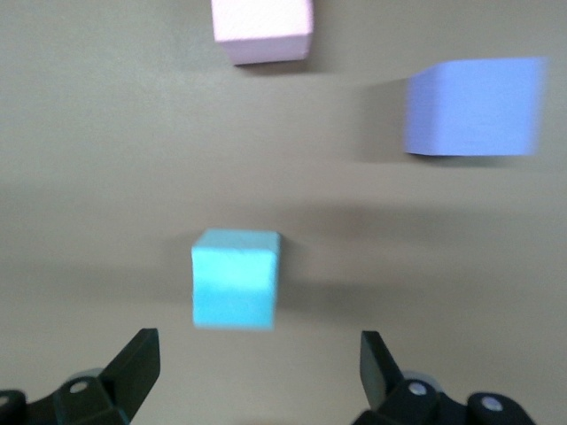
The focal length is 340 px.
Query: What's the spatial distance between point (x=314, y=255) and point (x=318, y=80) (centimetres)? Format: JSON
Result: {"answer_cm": 15.0}
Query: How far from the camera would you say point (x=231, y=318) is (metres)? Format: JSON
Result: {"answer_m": 0.260}
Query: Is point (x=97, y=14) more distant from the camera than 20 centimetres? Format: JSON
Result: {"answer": true}
